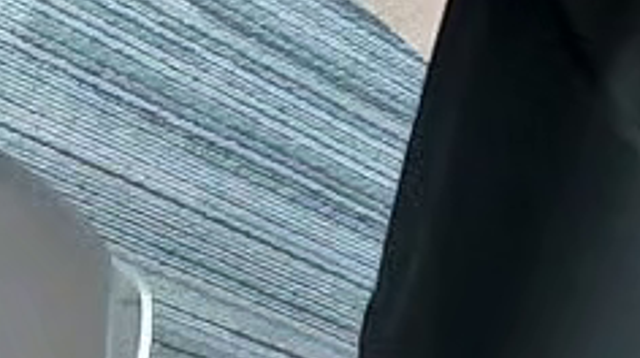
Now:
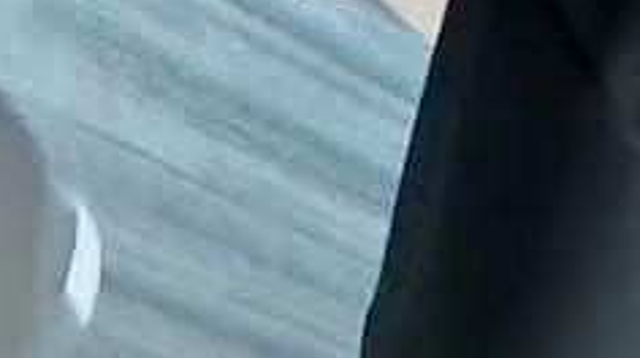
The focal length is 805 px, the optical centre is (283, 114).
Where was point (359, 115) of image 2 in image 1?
[362, 135]
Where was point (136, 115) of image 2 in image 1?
[137, 144]
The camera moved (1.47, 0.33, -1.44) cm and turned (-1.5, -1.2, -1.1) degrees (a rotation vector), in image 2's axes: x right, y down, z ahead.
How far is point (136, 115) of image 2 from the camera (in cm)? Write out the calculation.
Same point in image 1: (137, 144)
Lens distortion: small
Corrected for the turn = (137, 144) rotated by (1.5, 1.2, 1.1) degrees = (154, 120)
Shift in x = 154 - 136 = 18 px
Pixels from centre = 154 - 283 = -129 px
Depth = (focal length × move right - pixels from centre × move ahead) / shift = (805 × 1.47 - (-129) × (-1.44)) / 18 = (1183.35 - 185.76) / 18 = 997.59 / 18 = 55.4 cm
